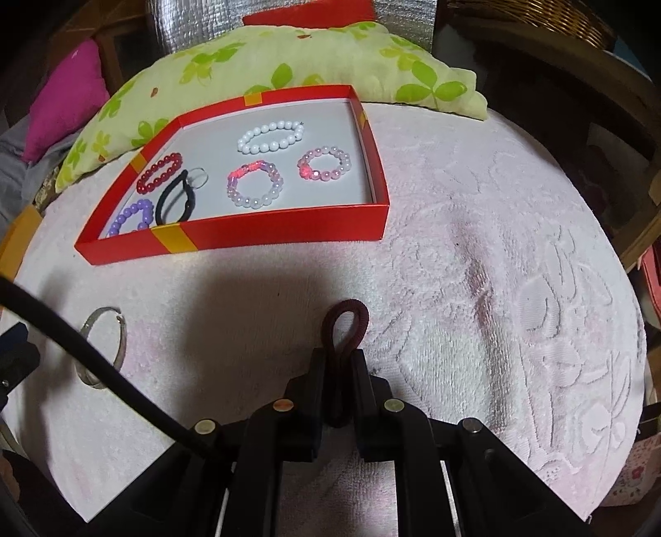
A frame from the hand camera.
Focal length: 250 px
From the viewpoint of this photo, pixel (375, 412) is 72 mm away.
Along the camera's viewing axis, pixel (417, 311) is 136 mm out.
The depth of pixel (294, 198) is 174 mm.
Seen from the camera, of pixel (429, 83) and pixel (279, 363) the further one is pixel (429, 83).
